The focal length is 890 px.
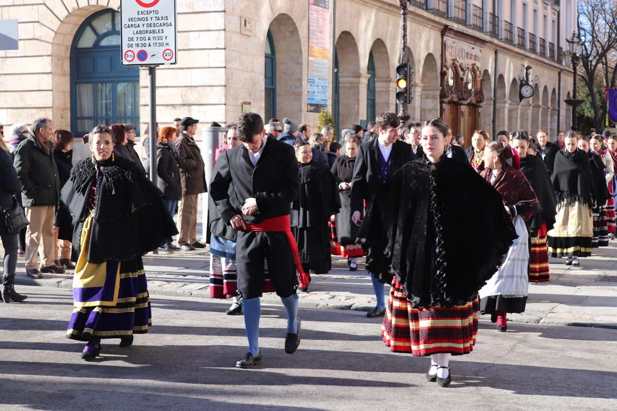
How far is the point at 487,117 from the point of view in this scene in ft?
131

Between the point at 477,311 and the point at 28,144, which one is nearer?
the point at 477,311

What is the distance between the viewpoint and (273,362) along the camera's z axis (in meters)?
6.68

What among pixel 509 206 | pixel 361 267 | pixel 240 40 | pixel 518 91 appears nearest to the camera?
pixel 509 206

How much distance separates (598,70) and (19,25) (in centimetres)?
5429

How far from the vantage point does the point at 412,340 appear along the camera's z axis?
5.99m

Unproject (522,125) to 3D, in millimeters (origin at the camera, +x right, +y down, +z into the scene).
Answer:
(11074, -4161, 45906)

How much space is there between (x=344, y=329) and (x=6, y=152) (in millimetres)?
4062

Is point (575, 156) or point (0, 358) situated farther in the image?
point (575, 156)

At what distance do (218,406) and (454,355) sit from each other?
5.99 feet

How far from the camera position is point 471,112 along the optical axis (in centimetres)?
3766

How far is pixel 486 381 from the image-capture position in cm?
622

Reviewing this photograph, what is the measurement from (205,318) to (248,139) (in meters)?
2.50

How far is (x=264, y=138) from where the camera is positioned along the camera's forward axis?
22.1ft

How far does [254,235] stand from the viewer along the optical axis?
656cm

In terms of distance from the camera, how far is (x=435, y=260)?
233 inches

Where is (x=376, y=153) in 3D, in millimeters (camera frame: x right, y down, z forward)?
(664, -504, 8656)

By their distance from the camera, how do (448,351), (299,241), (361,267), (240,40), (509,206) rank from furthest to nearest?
(240,40) > (361,267) > (299,241) > (509,206) > (448,351)

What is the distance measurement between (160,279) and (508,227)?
18.1ft

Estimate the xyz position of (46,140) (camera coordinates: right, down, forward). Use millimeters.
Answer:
(-3049, -756, 10312)

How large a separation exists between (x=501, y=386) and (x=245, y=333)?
251cm

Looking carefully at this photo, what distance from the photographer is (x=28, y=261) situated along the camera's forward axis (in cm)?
1061
